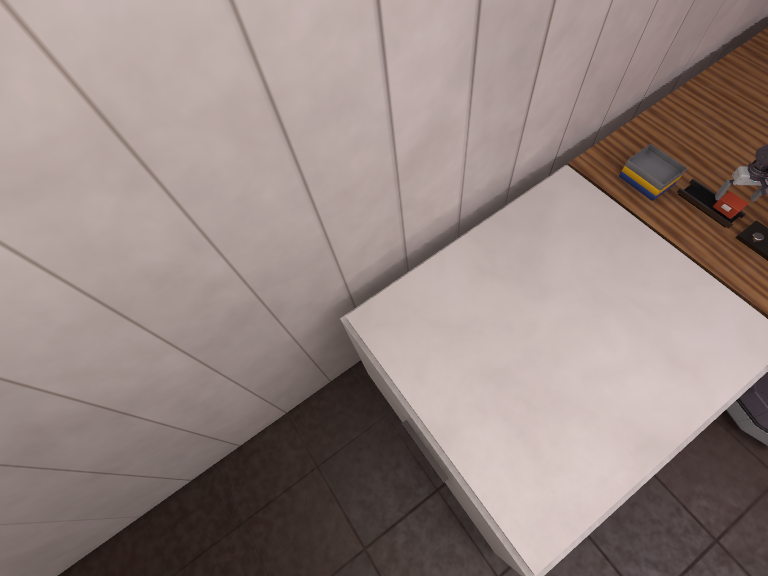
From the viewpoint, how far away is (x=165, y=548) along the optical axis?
2.15m

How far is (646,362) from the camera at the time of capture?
146.0 cm

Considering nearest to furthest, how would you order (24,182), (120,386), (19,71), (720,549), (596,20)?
(19,71) < (24,182) < (120,386) < (596,20) < (720,549)

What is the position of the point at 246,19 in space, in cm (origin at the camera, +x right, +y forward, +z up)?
(-25.4, 78.0, 49.7)

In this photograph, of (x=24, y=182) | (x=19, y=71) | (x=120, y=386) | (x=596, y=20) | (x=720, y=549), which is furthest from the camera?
(x=720, y=549)

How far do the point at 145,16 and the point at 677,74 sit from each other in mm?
2520

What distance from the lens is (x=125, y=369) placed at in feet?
4.25

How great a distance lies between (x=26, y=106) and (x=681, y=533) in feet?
8.98

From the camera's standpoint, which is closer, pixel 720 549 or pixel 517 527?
pixel 517 527

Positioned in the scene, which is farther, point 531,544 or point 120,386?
point 120,386

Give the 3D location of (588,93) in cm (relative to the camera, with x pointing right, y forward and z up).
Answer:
(85.7, 176.8, 81.5)

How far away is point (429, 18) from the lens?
1.02 meters

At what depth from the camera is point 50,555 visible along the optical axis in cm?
192.6

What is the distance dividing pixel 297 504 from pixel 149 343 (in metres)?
1.33

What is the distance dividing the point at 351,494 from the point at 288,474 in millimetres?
356

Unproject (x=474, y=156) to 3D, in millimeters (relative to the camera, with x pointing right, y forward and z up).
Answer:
(343, 1596, 498)

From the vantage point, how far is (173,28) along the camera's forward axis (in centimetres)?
72.3

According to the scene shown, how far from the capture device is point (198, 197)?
39.37 inches

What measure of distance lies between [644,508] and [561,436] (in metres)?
1.07

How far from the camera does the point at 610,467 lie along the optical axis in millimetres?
1328

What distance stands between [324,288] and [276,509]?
129.7 cm

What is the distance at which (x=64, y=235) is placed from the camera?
2.866 feet

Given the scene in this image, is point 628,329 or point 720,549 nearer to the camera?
point 628,329
